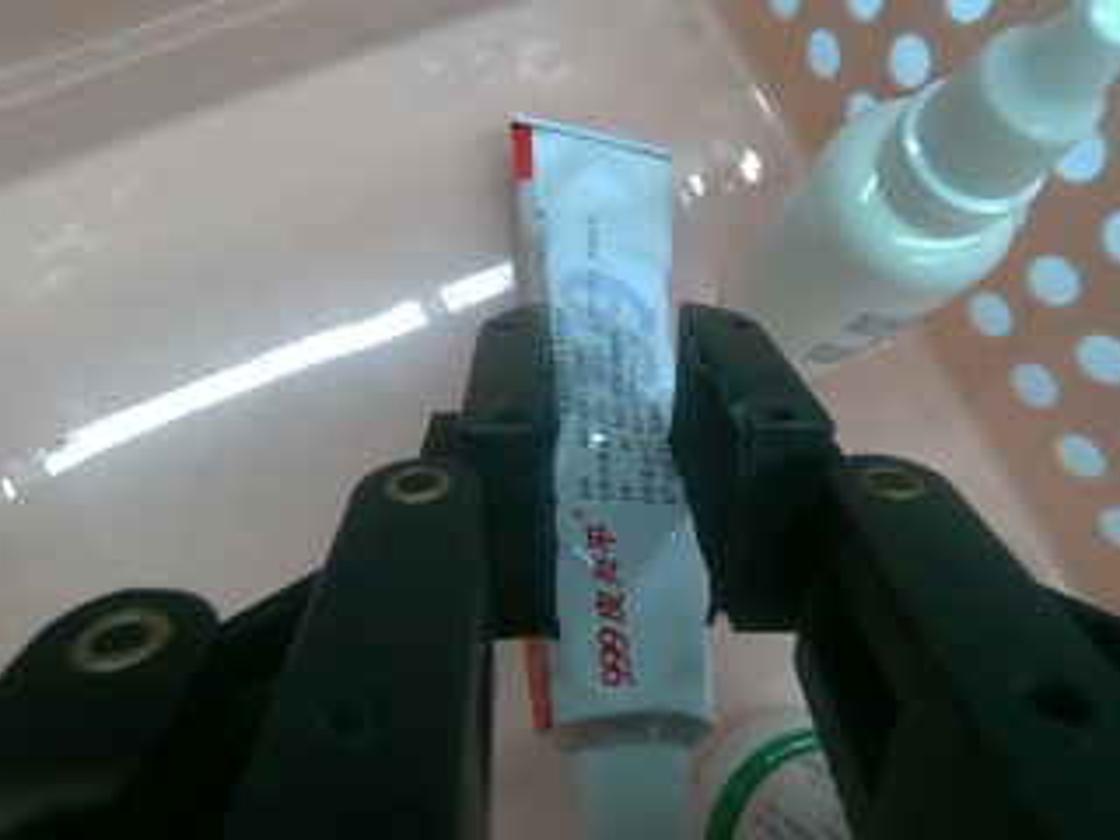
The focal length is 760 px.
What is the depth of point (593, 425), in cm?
11.0
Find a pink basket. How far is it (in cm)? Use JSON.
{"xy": [183, 264], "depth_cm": 14.7}
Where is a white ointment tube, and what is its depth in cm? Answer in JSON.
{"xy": [596, 211], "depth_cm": 12.5}
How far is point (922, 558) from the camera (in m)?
0.068
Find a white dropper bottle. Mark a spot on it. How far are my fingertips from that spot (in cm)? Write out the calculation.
Where the fingertips would meet: pixel (608, 388), depth ≈ 10.8 cm
White dropper bottle: pixel (915, 194), depth ≈ 9.9 cm
Forward = object depth - fingertip depth = 9.9 - 10.8 = -0.9 cm
Right of the fingertips ≈ 4.0 cm
Down from the fingertips ≈ -2.5 cm
Distance = √(forward² + right² + down²) = √((-0.9)² + 4.0² + (-2.5)²) = 4.8 cm
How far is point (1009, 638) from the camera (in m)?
0.058
